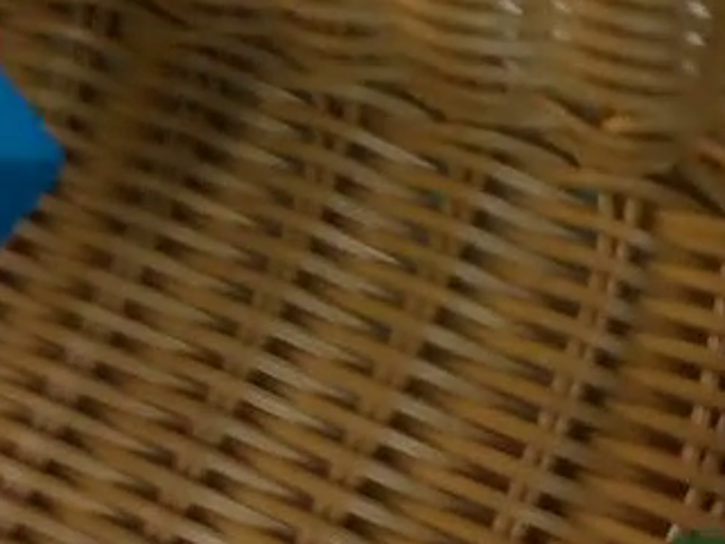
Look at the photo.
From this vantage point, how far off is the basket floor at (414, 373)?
20.7 centimeters.
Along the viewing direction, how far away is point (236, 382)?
21.4 centimeters.
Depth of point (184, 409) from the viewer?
21.5 centimeters.
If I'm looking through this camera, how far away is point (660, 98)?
19.5 centimeters.
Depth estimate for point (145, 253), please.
22.4 centimeters.
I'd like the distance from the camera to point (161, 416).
21.6 centimeters.
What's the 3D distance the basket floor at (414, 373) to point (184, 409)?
3.7 centimeters.
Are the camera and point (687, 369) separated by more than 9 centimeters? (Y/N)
Y.
